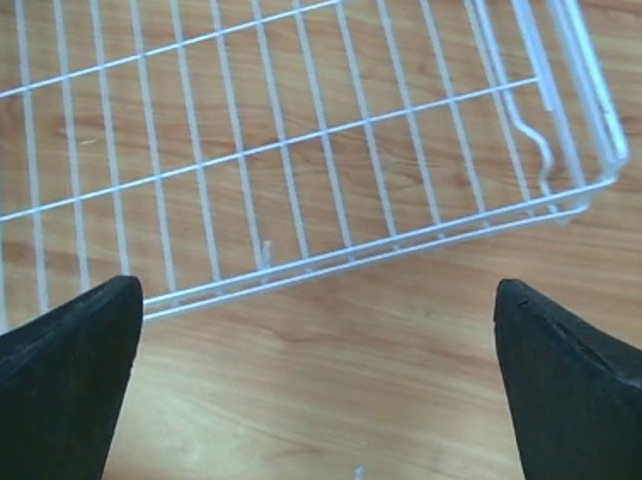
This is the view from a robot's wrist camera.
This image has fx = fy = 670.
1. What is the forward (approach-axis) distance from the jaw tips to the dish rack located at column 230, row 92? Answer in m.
0.277 m forward.
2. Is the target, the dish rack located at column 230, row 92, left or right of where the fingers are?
The dish rack located at column 230, row 92? left.
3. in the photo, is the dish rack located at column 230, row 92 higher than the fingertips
Yes.
